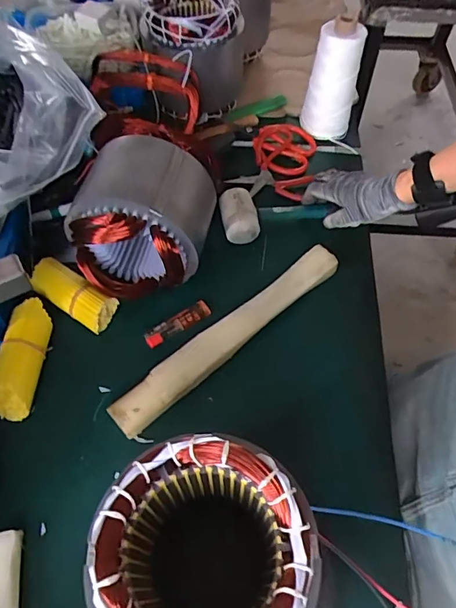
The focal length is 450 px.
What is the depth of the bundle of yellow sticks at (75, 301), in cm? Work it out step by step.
Edge pixels: (33, 269), (111, 320)
Physical size ≈ 11.4 cm
Apparent size = √((111 - 33)² + (320 - 269)²) = 93 px
Depth = focal length · physical size / apparent size = 450 · 11.4 / 93 = 55.2 cm
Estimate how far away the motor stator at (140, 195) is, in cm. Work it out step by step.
Edge pixels: (164, 125), (108, 296)
Physical size ≈ 21.3 cm
Apparent size = √((164 - 108)² + (296 - 125)²) = 180 px
Depth = focal length · physical size / apparent size = 450 · 21.3 / 180 = 53.2 cm
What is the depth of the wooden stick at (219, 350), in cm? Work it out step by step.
Edge pixels: (117, 426), (329, 250)
Physical size ≈ 32.7 cm
Apparent size = √((329 - 117)² + (426 - 250)²) = 276 px
Depth = focal length · physical size / apparent size = 450 · 32.7 / 276 = 53.3 cm
